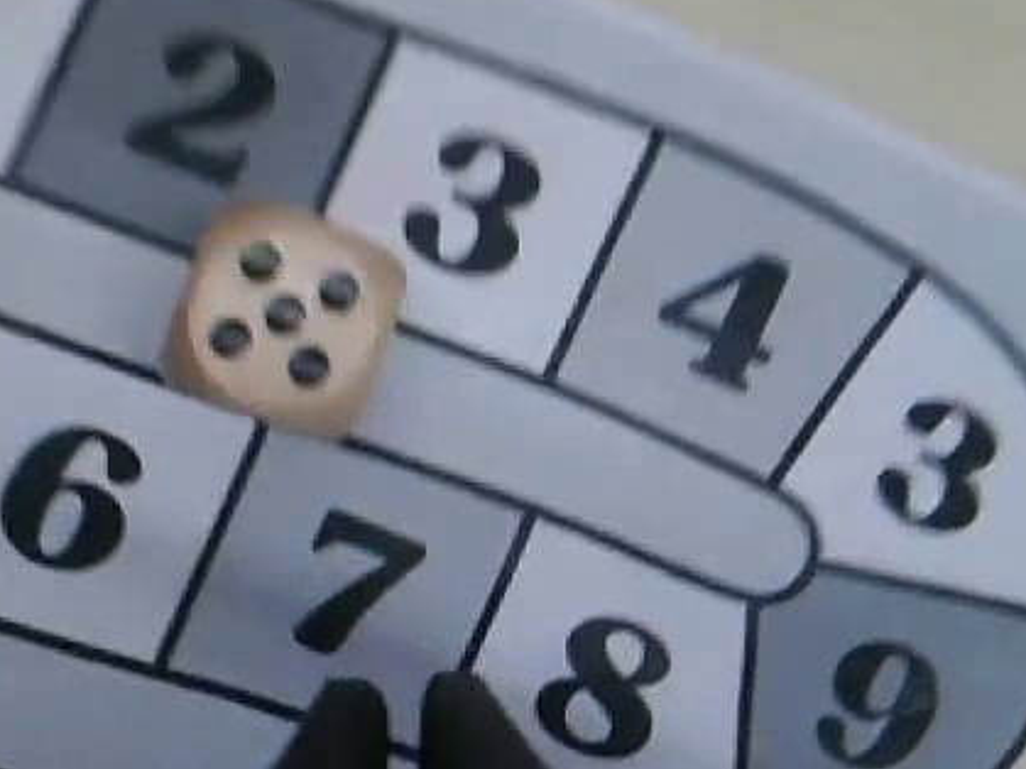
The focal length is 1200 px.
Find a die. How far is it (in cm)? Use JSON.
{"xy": [282, 326], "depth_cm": 16.3}
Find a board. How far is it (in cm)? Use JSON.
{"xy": [740, 459], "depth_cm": 19.9}
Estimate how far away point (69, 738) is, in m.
0.19
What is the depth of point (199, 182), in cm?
19.1
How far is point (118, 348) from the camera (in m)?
0.19
